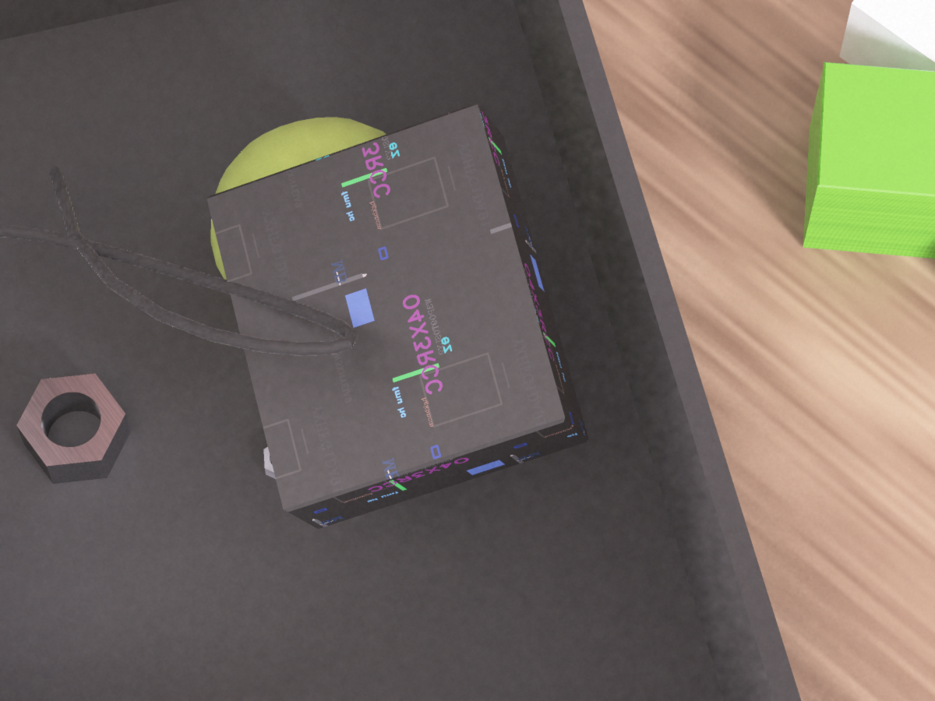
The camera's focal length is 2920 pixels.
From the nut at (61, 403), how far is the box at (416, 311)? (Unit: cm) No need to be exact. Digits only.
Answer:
13
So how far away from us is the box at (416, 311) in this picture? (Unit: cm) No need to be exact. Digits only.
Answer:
73
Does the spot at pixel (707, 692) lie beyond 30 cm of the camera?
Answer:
Yes
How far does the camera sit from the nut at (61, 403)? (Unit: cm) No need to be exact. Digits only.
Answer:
80
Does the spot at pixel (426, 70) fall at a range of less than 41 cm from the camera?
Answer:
No
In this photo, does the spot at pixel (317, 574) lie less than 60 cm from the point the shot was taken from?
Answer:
No
